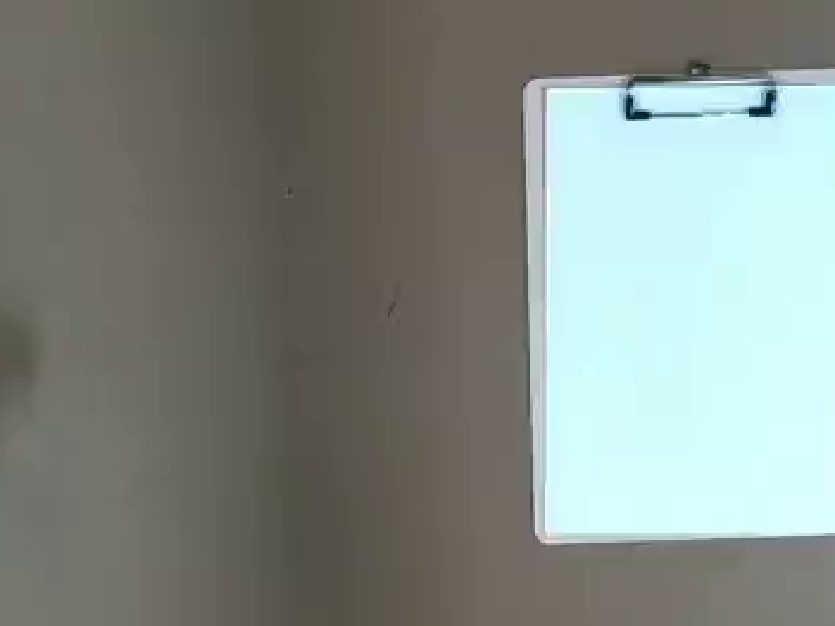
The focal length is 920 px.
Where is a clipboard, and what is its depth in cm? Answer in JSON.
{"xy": [700, 196], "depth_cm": 59.7}
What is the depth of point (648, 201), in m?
0.60
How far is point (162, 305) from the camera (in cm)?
61.2
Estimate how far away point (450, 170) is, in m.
0.60
